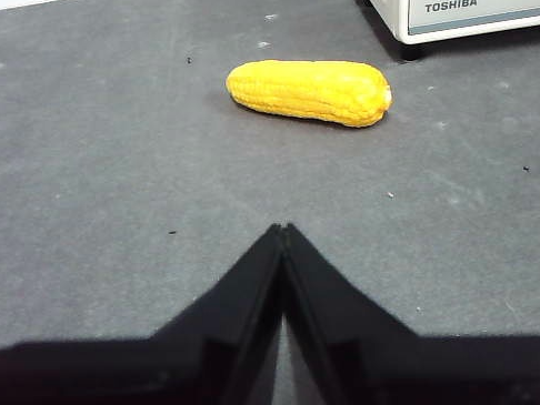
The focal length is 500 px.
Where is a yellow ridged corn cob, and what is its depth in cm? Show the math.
Location: (348, 93)
Endpoints: (305, 117), (312, 61)
Apparent span = √((312 - 305)² + (117 - 61)²) = 56 px
Physical span ≈ 4.1 cm
Distance = focal length × physical span / apparent span = 500 × 4.1 / 56 = 36.6 cm
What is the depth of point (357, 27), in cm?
51.7
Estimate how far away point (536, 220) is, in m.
0.271
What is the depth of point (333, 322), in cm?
8.2
